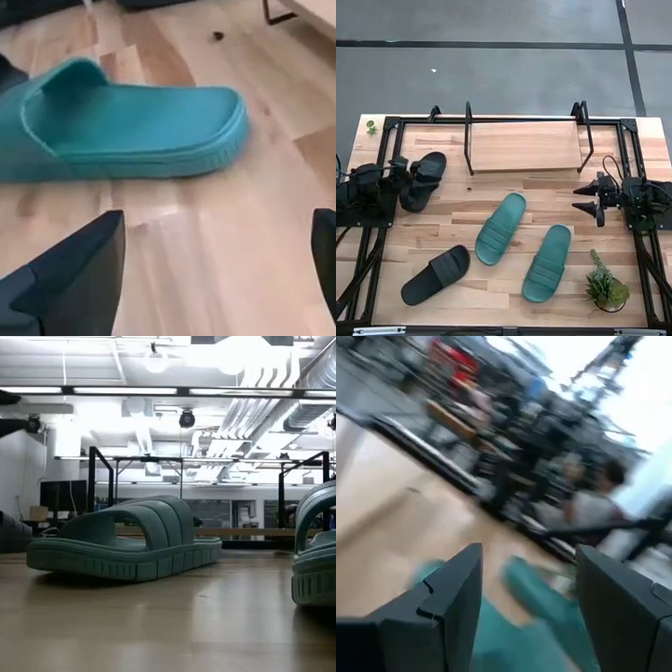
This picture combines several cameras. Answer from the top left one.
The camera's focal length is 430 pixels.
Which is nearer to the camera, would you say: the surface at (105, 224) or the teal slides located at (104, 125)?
surface at (105, 224)
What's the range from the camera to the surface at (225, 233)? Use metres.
0.254
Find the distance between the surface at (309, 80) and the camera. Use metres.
0.341
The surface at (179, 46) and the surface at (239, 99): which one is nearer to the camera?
surface at (239, 99)
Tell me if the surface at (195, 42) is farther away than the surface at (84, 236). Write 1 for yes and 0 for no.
1
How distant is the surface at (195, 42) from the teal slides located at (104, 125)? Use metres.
0.175
